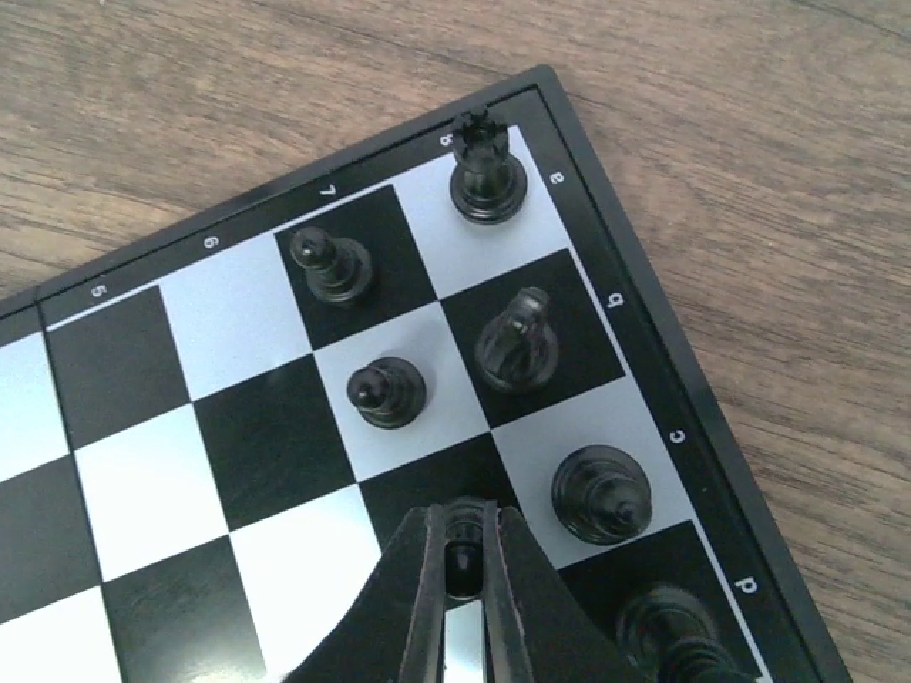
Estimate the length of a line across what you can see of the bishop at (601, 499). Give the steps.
Physical size ≈ 1.9 cm
Endpoints: (601, 446), (601, 545)
Size in pixels = 545 - 446 = 99 px
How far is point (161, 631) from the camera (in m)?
0.122
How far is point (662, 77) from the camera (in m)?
0.147
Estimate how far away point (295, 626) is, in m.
0.119
